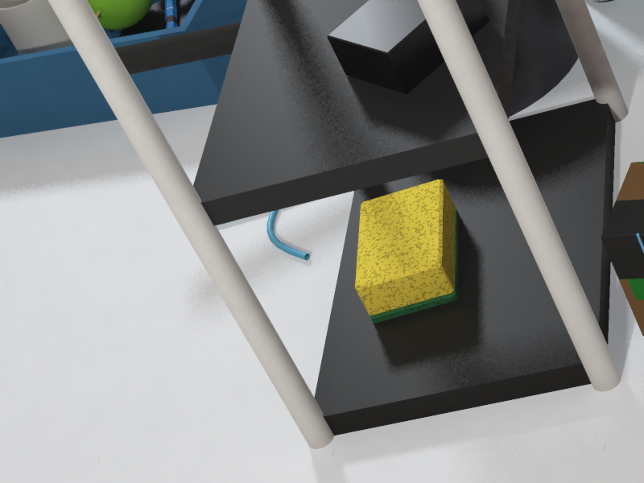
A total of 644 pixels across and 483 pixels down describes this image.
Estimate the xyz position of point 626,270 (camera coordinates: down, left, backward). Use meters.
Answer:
(0.017, -0.180, -1.152)

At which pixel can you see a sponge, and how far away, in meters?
(408, 251), 1.261 meters

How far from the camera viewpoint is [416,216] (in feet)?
4.219

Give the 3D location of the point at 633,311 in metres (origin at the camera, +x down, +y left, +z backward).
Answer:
(0.042, -0.187, -1.174)

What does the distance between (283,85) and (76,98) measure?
50.4cm

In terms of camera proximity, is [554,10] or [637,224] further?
[554,10]

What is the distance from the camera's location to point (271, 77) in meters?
1.198

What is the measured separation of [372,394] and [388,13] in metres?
0.243

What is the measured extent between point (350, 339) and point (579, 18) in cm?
26.7

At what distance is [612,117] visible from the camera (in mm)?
1357

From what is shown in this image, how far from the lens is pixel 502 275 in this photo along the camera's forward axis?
1.257 m

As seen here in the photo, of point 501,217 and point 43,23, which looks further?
point 43,23

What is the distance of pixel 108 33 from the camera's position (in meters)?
1.778

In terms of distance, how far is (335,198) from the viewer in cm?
143.4

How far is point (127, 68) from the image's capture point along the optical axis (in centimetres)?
147.0

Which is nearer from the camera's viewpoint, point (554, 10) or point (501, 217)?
point (501, 217)

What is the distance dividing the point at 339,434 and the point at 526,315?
0.458ft

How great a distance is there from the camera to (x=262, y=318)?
1171 mm
